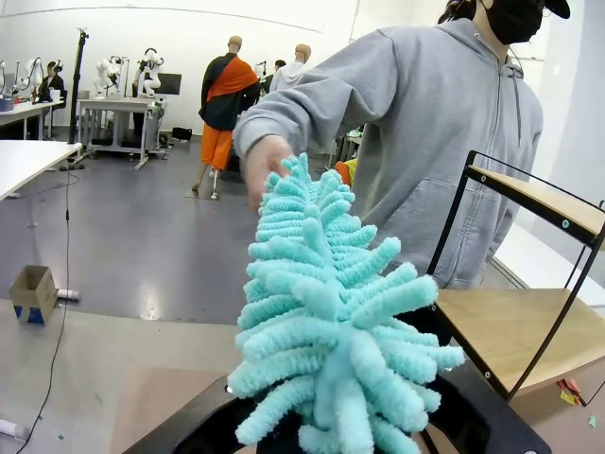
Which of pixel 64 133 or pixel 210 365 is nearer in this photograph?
pixel 210 365

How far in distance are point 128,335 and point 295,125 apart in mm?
1471

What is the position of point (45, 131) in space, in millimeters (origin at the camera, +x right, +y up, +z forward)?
(-3873, 1510, 3967)

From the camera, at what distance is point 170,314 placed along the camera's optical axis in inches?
67.00

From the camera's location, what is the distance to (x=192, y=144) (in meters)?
5.007

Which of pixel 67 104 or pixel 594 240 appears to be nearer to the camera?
pixel 594 240

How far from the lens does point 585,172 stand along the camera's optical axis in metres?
1.658

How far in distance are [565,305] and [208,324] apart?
1.686 m

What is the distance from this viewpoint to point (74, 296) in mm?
1579

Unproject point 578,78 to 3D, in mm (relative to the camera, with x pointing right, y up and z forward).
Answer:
(1569, 881, 1350)

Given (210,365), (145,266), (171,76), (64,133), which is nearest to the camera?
(210,365)

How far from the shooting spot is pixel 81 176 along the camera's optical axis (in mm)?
3163

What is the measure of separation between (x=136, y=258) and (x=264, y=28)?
4290 millimetres

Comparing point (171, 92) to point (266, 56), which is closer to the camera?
point (171, 92)

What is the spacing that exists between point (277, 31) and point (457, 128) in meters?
5.191

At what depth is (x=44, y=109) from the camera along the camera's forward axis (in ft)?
8.824

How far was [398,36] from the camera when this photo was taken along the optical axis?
0.545 m

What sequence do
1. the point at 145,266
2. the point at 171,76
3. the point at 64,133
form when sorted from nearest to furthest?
the point at 145,266 < the point at 171,76 < the point at 64,133

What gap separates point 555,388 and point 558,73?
1880mm

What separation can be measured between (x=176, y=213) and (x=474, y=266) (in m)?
2.599

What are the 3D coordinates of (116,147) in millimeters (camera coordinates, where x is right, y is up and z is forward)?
(-2314, 1057, 3736)

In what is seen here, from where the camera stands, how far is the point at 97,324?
4.876 feet

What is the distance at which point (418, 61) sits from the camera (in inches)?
21.49
